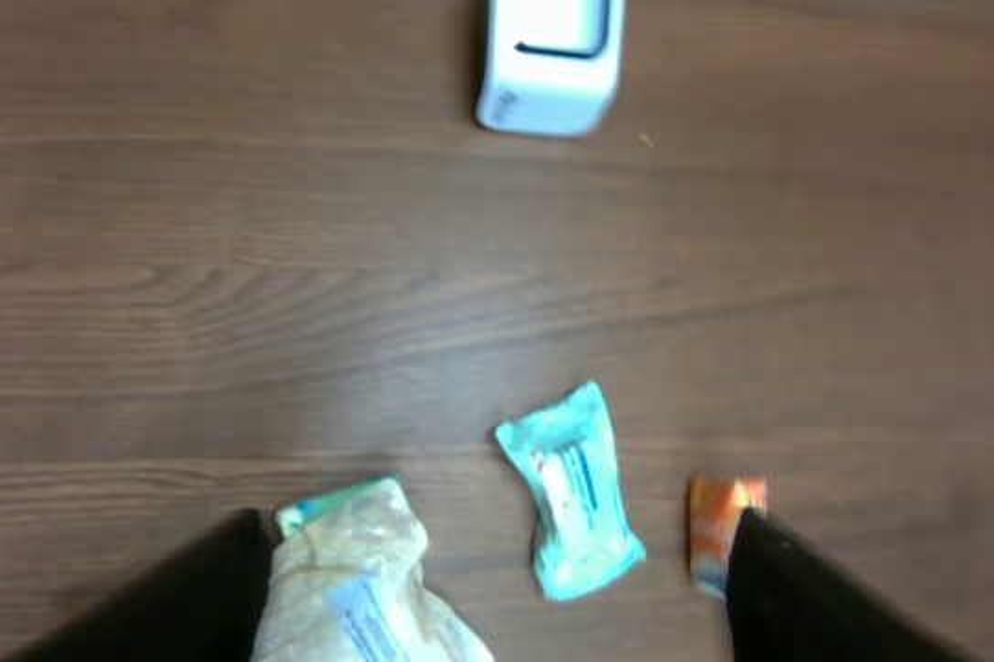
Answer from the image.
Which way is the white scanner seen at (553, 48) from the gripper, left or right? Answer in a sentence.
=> To grasp the white scanner seen at (553, 48), the jaws have to slide right.
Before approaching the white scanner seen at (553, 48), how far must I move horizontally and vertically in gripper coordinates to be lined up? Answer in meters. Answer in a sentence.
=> The sideways and vertical offset from the gripper's axis to the white scanner seen at (553, 48) is 0.054m right and 0.068m up.
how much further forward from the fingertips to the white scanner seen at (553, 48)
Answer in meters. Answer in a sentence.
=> Depth-wise, along the approach, the white scanner seen at (553, 48) lies in front of the fingers by 0.366m.
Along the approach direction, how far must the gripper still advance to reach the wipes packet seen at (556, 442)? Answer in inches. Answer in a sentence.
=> Along where the gripper points, the separation between its tips and the wipes packet seen at (556, 442) is 9.8in.
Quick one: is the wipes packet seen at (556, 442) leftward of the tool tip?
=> no
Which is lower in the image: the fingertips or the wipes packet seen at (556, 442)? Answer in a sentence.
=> In the image, the fingertips appear lower than the wipes packet seen at (556, 442).
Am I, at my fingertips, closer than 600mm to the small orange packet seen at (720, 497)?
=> yes
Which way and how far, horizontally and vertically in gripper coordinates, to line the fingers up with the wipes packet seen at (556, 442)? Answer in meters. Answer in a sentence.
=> To line the gripper up with the wipes packet seen at (556, 442) in its own frame, it should move 0.055m right and 0.163m down.
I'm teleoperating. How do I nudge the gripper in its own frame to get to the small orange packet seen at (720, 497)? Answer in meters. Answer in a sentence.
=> Using the gripper's own axes, the move from the fingertips to the small orange packet seen at (720, 497) is 0.168m right, 0.204m down and 0.241m forward.
